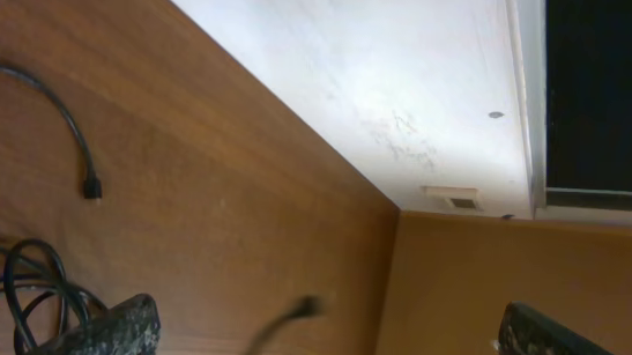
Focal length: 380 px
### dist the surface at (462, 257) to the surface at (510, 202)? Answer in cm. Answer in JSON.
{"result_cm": 22.4}

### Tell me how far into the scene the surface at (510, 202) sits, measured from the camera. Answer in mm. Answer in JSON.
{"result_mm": 861}

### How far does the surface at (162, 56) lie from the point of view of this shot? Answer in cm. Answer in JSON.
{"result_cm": 45.8}

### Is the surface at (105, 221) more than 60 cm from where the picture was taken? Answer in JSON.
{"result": false}

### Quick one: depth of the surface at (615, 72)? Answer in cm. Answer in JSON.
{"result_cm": 46.1}

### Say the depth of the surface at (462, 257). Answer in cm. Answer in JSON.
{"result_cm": 100.7}

